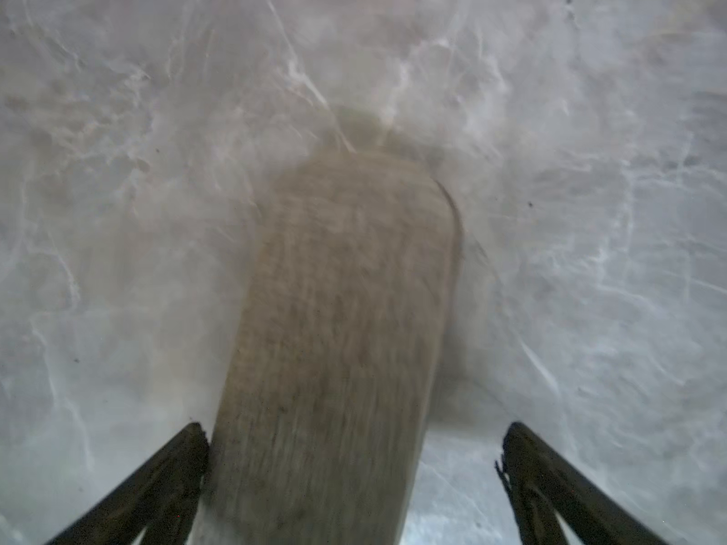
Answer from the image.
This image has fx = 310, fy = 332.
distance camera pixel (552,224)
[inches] Maybe 5 inches.
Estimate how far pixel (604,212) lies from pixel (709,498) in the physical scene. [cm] ~10 centimeters
